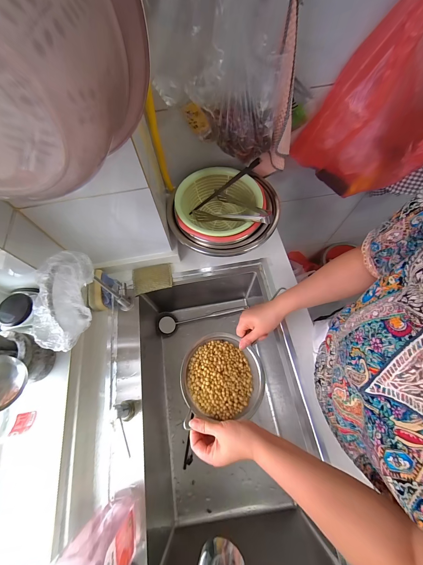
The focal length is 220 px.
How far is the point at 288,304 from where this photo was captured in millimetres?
482

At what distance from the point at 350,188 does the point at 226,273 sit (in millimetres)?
501

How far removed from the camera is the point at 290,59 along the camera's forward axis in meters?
0.406

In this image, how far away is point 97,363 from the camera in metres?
0.576

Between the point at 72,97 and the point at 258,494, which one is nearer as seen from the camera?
the point at 72,97

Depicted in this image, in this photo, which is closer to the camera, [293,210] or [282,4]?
[282,4]

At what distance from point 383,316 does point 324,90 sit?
1.961 feet

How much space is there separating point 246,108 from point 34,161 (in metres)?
0.442

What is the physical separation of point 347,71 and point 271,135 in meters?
0.218

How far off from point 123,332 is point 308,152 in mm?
833

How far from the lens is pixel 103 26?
7.43 inches

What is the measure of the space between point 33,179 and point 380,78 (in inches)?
27.33

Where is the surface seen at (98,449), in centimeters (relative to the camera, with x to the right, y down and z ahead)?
(-25.7, 37.2, 51.6)

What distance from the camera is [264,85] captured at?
435 mm

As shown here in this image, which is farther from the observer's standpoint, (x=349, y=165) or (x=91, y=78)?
(x=349, y=165)

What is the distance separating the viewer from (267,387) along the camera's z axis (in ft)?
2.445

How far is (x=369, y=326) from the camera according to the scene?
27.4 centimetres

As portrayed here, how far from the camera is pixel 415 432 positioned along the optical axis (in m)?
0.221

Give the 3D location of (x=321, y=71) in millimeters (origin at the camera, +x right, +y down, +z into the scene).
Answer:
(257, -498, 506)

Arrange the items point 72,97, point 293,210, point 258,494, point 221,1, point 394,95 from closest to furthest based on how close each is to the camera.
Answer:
1. point 72,97
2. point 221,1
3. point 394,95
4. point 258,494
5. point 293,210

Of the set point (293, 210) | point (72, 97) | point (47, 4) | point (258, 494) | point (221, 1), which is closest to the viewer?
point (47, 4)

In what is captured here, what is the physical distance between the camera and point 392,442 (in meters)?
0.236

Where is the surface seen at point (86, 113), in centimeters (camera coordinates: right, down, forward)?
(-10.9, -14.8, 18.1)
